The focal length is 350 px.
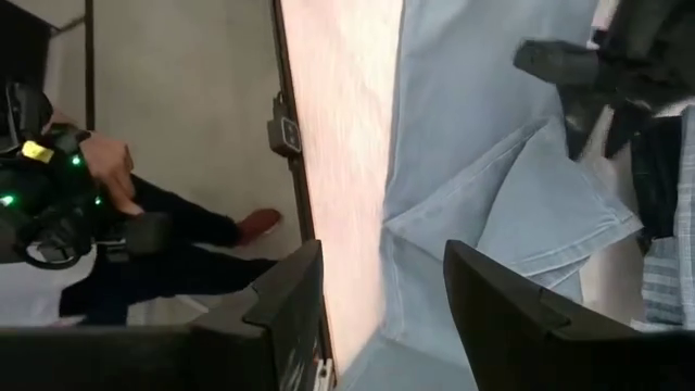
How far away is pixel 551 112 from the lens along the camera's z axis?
0.429 meters

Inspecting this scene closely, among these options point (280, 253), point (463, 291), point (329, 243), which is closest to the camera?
point (463, 291)

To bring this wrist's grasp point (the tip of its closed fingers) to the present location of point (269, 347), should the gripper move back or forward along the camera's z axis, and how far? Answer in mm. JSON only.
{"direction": "back", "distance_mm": 51}

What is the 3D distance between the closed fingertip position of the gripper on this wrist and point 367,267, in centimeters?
37.0

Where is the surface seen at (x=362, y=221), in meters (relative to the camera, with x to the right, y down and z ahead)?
(0.018, 0.033, 0.485)

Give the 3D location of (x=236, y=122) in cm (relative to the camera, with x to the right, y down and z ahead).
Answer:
(-51.8, -34.5, 161.1)

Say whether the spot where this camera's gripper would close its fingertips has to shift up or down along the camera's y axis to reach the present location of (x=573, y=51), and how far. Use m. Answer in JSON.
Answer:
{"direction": "up", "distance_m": 0.119}

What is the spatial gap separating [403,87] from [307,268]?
0.461 m

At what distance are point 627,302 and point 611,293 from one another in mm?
15

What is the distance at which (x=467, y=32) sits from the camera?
1.597ft

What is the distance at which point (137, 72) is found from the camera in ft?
6.189

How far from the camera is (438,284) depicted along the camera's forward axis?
440 mm

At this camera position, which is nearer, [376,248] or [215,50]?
[376,248]

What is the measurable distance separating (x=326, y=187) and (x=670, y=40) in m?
0.384

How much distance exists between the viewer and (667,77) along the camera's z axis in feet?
0.845

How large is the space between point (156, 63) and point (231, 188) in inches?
35.00

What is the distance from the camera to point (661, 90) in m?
0.270

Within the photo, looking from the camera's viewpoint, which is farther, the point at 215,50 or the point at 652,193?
the point at 215,50

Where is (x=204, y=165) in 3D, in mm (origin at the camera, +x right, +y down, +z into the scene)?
(-670, -147, 1627)

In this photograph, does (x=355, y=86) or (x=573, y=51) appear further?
(x=355, y=86)

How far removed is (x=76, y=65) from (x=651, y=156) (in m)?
2.674

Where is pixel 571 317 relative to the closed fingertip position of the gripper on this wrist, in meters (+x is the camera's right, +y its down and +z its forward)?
(0.029, 0.003, -0.048)

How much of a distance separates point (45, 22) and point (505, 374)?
9.704 ft

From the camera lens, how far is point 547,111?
0.431 meters

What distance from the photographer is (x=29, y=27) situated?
2.007 metres

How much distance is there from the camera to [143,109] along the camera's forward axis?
1.822 m

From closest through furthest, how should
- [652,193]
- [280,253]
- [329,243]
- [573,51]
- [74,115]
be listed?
[573,51] → [652,193] → [329,243] → [280,253] → [74,115]
